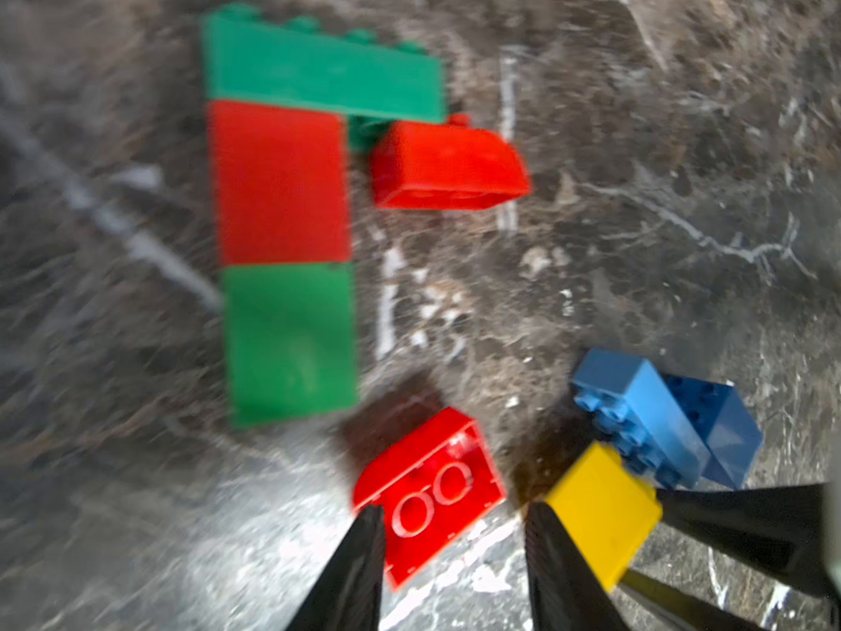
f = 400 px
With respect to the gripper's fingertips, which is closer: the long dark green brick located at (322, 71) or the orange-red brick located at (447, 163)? The orange-red brick.
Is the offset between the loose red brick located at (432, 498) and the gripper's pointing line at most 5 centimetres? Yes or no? Yes.
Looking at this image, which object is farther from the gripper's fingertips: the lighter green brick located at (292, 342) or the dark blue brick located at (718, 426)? The dark blue brick.
